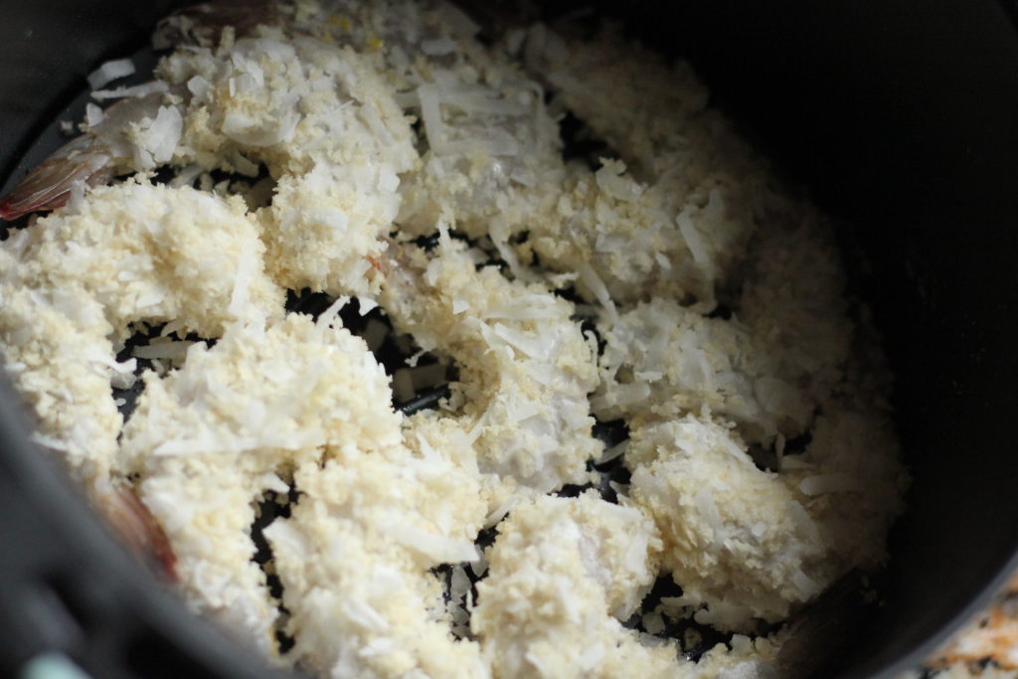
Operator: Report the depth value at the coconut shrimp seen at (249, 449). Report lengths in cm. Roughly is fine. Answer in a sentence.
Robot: Looking through the camera, the coconut shrimp seen at (249, 449) is about 30cm away.
